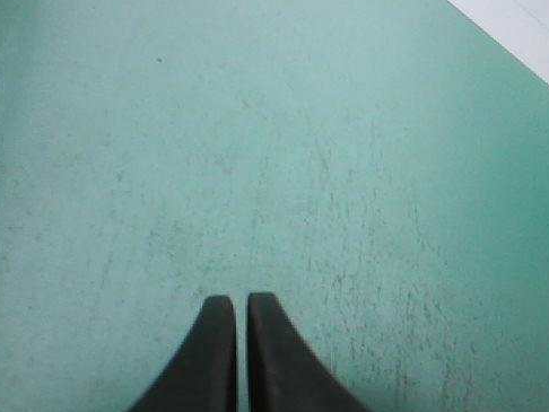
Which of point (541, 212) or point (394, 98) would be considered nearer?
point (394, 98)

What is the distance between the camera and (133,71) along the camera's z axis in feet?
1.09

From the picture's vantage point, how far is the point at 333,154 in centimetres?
43.0

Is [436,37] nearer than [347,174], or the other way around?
[347,174]

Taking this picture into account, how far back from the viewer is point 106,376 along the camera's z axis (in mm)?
274

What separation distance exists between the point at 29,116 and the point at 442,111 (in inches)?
15.40

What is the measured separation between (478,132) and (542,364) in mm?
224

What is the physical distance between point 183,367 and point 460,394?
40.4cm

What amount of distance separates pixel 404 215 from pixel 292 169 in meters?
0.12

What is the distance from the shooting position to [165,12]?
36.2 centimetres

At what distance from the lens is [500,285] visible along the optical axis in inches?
20.57

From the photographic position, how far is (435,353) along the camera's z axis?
0.44 m

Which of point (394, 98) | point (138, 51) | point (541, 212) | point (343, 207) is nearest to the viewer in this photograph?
point (138, 51)

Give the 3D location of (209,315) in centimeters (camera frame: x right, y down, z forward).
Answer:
(-1.2, 2.1, 10.5)

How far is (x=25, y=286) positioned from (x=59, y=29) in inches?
5.76

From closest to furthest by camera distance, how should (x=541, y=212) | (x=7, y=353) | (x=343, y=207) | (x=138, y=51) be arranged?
(x=7, y=353) < (x=138, y=51) < (x=343, y=207) < (x=541, y=212)

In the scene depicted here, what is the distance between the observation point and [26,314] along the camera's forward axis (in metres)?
0.26

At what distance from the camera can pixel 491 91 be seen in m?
0.62

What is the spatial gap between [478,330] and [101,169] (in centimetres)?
34.0

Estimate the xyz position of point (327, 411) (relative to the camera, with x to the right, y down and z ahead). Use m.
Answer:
(0.007, 0.027, 0.075)

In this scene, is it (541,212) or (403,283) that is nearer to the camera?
(403,283)

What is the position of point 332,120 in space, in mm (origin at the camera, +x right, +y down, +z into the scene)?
(45, -67, 440)

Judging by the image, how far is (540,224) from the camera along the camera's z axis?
0.60 m
